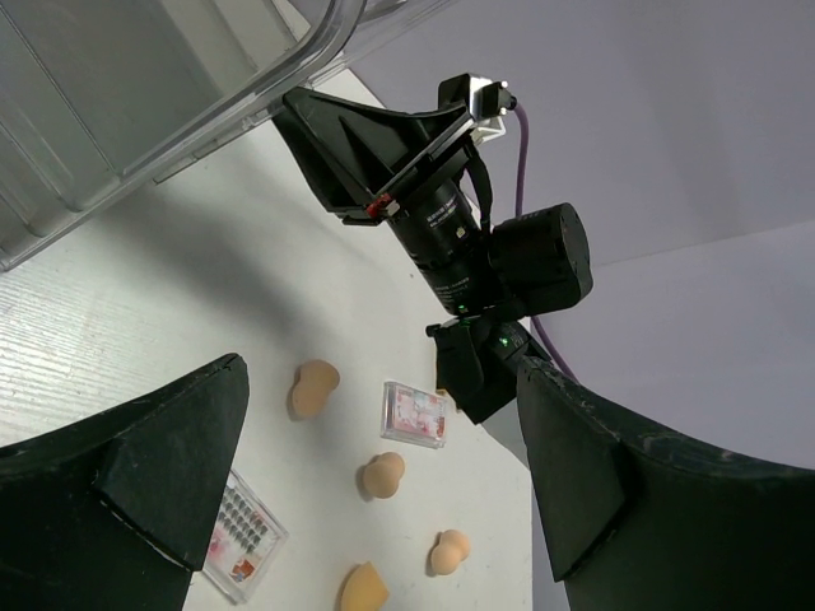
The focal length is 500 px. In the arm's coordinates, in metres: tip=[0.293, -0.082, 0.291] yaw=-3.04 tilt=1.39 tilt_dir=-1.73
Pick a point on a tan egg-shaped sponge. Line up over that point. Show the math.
Tan egg-shaped sponge: pixel (318, 376)
Going straight down, the gripper lands at: (20, 431)
Gap right in the picture ≈ 0.216 m
Gap up in the picture ≈ 0.072 m
Picture right, in the arm's axes = (cos(yaw), sin(yaw)) = (cos(-3.04), sin(-3.04)) = (-0.995, -0.101)
Picture up, in the arm's axes = (-sin(yaw), cos(yaw)) = (0.101, -0.995)
Move = gap right × picture right + gap up × picture up = 0.216 × (-0.995, -0.101) + 0.072 × (0.101, -0.995) = (-0.208, -0.093) m
Goal = tip + move = (0.293, -0.082) + (-0.208, -0.093) = (0.085, -0.175) m
Length of the move = √((-0.208)² + (-0.093)²) = 0.228 m
Lined up before the move (within 0.02 m)? 0.228 ≥ 0.02, so no
